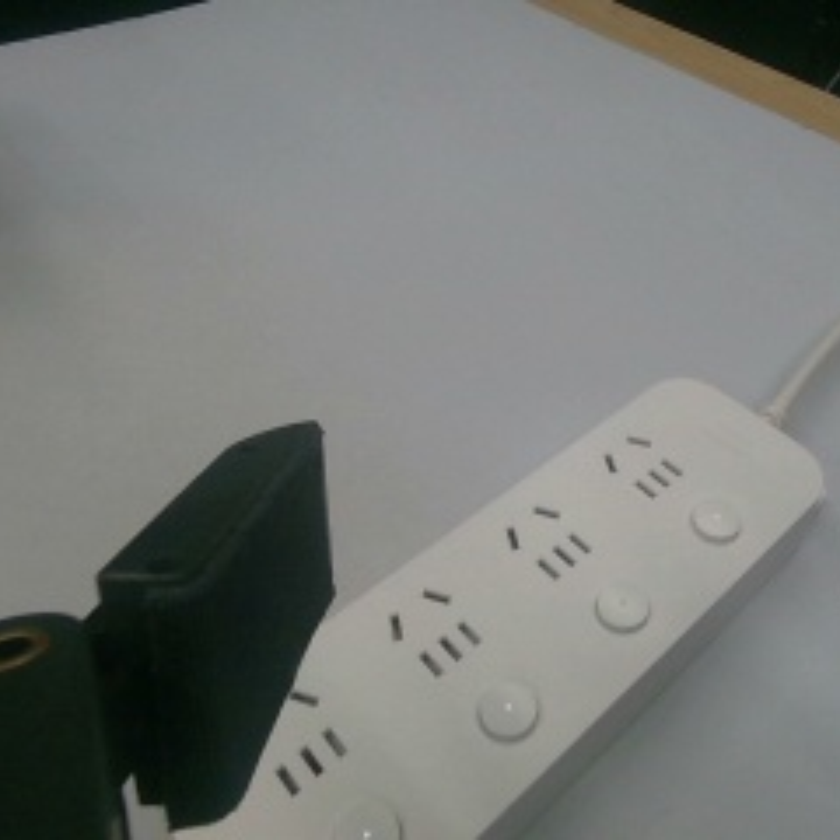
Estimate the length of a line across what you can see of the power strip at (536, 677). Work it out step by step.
Real size: about 7.0 cm
Edge pixels: (418, 559), (603, 745)
Apparent size = sqrt((603 - 418)^2 + (745 - 559)^2) = 262 px
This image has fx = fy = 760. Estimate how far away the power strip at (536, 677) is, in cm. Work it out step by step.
Distance from the camera = focal length * real size / apparent size = 760 * 7.0 / 262 = 20.3 cm
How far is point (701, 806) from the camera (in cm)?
20.4
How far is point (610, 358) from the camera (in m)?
0.32
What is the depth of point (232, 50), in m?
0.52
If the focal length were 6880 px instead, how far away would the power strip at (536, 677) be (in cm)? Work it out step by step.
Distance from the camera = focal length * real size / apparent size = 6880 * 7.0 / 262 = 183.8 cm
